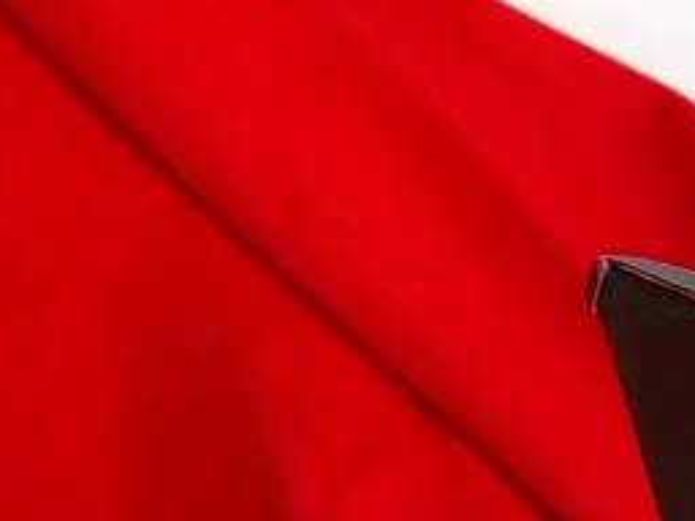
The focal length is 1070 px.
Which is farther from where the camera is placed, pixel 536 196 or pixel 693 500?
pixel 536 196

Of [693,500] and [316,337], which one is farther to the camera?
[316,337]

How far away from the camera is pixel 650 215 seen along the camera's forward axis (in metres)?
0.210

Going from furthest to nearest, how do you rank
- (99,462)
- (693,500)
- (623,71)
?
1. (623,71)
2. (99,462)
3. (693,500)

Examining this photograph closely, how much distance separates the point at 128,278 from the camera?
174mm

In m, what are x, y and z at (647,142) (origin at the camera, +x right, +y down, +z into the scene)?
(0.057, -0.023, 0.218)

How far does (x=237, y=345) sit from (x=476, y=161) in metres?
0.057

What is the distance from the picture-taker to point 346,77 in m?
0.201

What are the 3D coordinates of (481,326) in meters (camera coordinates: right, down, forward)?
(0.021, 0.011, 0.181)

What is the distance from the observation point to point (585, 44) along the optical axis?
9.11 inches

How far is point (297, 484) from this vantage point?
0.158m

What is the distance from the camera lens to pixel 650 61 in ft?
0.767

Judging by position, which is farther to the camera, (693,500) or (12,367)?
(12,367)

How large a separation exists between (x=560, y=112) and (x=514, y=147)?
1.5cm

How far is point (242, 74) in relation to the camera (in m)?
0.195

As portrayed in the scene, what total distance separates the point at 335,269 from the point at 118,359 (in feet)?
0.129

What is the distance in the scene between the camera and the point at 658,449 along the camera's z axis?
99 millimetres

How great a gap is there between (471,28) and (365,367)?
0.084 meters

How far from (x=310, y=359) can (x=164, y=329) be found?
0.94 inches

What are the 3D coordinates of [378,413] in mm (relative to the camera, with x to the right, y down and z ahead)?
(4, 24, 171)

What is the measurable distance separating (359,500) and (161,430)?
31mm

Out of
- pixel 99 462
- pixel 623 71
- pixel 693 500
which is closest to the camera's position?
pixel 693 500

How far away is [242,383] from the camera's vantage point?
0.167 m
